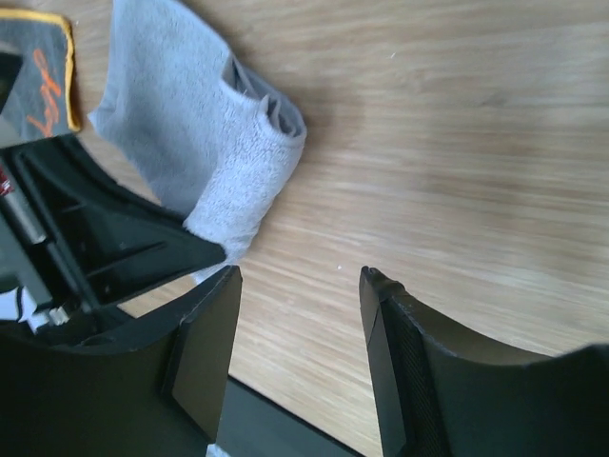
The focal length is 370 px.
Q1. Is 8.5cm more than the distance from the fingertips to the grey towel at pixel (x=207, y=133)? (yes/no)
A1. No.

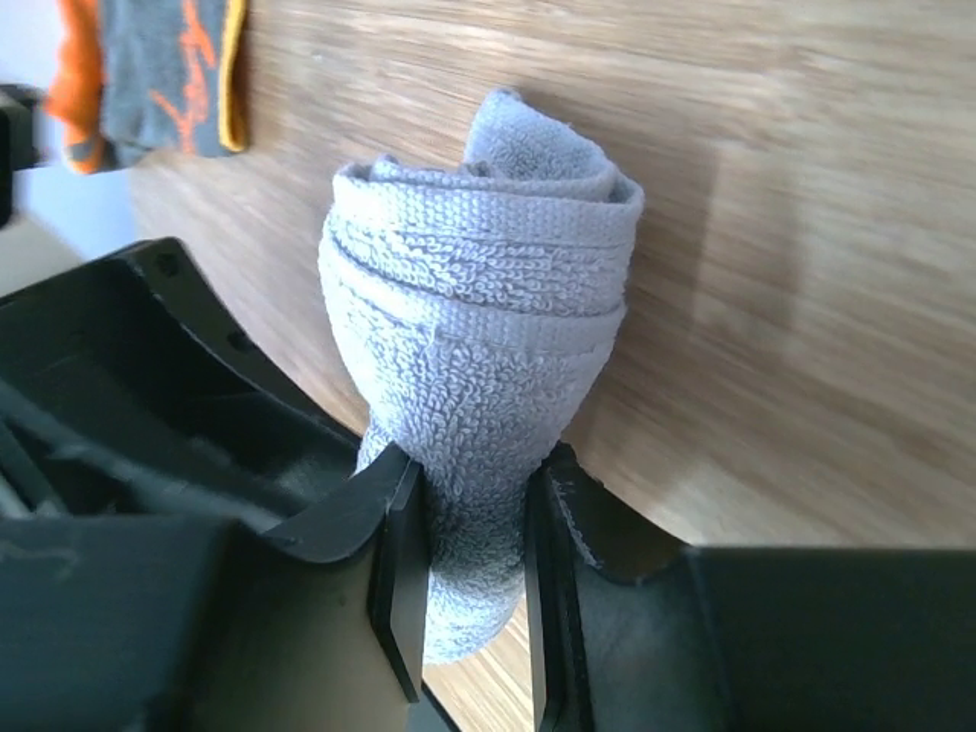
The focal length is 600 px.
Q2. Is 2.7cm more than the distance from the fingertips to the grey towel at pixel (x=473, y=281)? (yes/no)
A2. No.

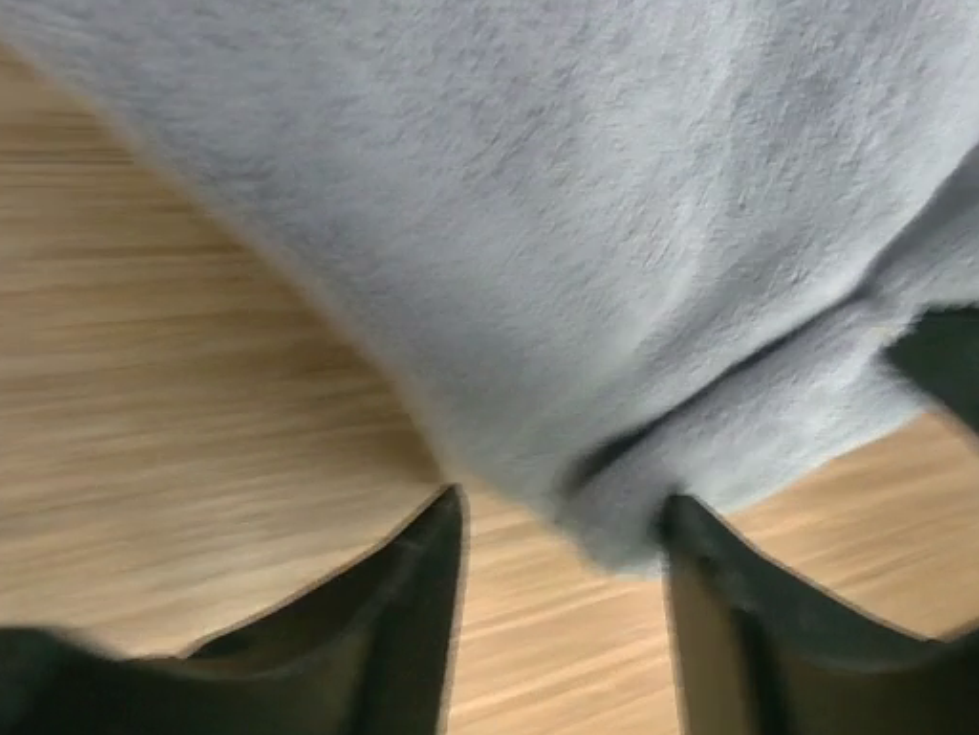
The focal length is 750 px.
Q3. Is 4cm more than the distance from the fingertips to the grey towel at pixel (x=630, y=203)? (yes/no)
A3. No.

